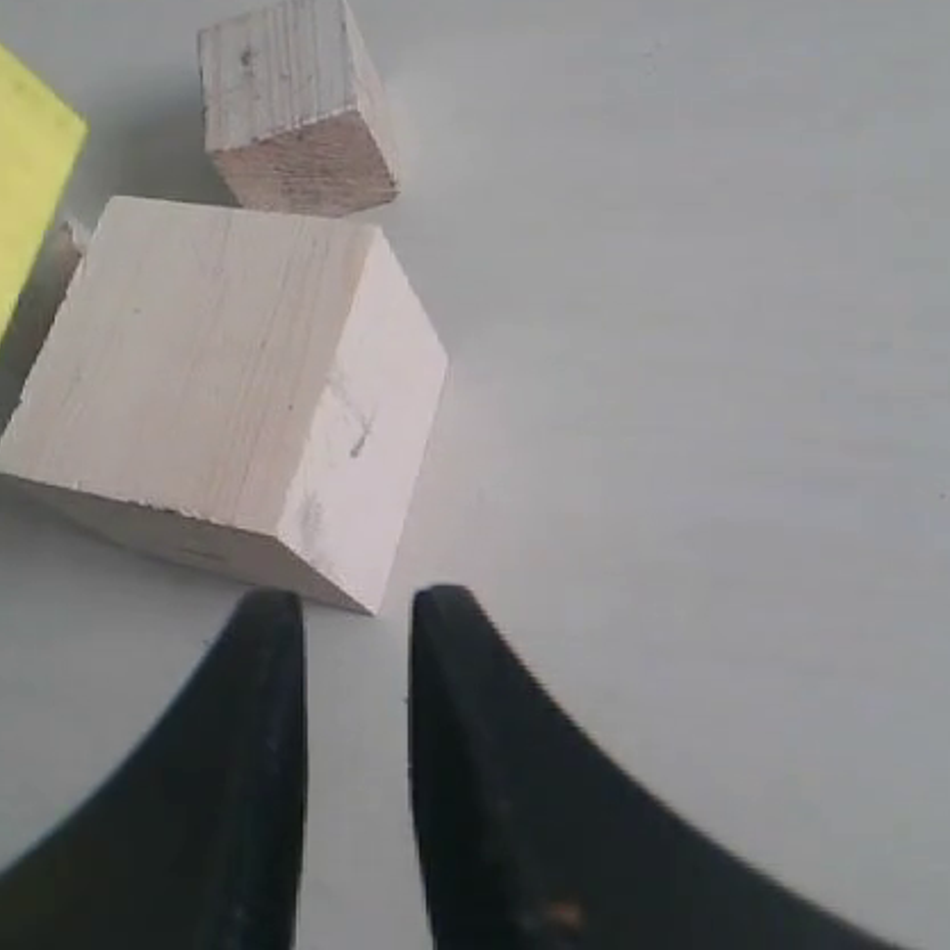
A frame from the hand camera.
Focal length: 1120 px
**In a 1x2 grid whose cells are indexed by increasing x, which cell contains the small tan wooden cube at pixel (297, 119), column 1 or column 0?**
column 0

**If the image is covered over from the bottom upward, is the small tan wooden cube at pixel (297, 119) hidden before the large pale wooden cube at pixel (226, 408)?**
no

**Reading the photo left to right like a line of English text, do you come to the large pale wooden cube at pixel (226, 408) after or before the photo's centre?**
before

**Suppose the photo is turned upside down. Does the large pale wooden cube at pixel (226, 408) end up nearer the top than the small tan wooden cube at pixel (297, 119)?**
yes

